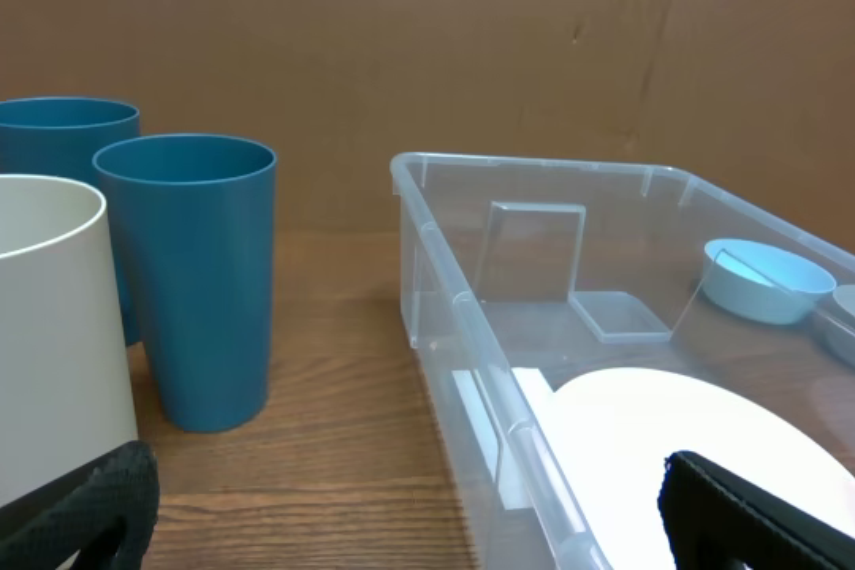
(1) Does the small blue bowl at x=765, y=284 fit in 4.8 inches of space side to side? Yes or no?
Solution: yes
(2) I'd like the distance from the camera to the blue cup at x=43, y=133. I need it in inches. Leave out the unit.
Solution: 11.6
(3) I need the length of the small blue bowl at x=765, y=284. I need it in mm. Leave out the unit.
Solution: 92
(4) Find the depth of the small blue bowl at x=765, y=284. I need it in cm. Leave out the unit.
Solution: 37.0
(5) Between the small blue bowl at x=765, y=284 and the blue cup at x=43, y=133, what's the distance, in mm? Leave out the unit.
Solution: 483
